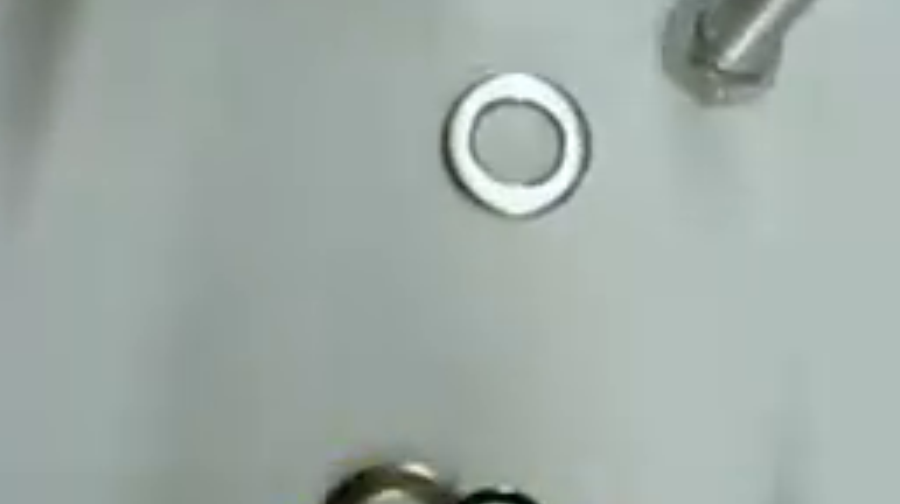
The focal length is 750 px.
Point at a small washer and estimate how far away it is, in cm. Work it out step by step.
Position in the image: (513, 201)
Edge pixels: (516, 71), (516, 215)
Size in pixels = 215 - 71 = 144 px
Physical size: about 3.6 cm
Depth = focal length * physical size / size in pixels = 750 * 3.6 / 144 = 18.8 cm
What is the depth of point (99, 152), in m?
0.17
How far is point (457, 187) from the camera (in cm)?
17.4
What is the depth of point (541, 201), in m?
0.17
